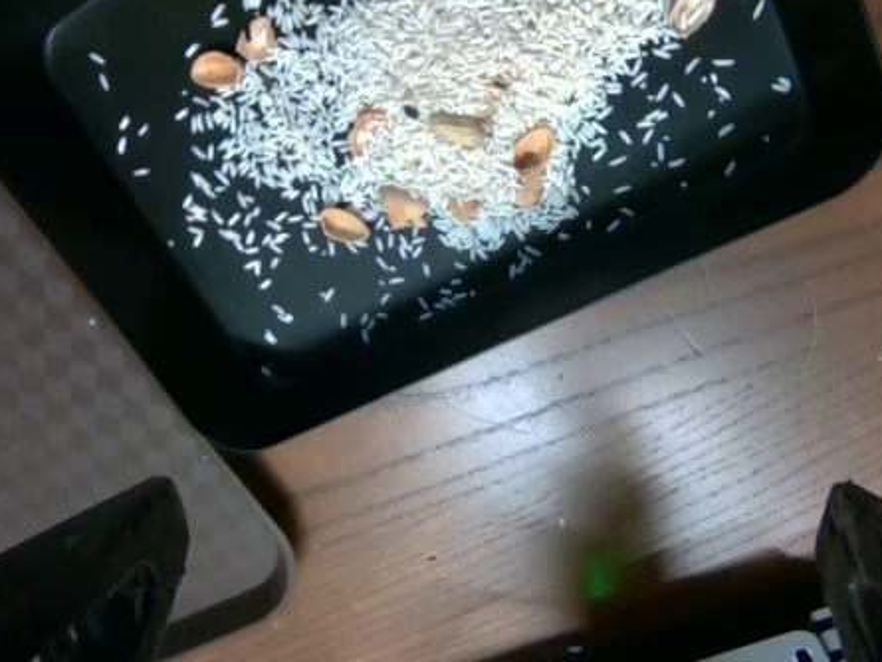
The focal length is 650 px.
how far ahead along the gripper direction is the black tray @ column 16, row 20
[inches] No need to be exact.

7

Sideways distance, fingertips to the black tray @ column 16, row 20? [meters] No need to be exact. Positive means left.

+0.17

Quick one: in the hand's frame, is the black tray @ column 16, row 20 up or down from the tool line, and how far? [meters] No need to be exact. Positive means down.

-0.07

